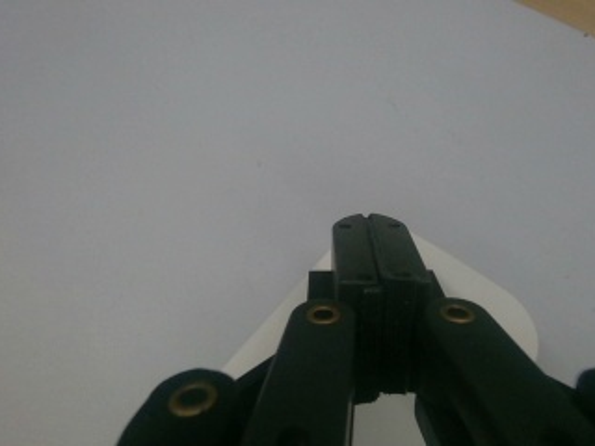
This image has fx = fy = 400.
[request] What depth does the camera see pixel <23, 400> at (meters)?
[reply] 0.139 m.
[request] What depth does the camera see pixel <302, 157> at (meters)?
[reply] 0.192 m.
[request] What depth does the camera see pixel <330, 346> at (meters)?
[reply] 0.063 m.
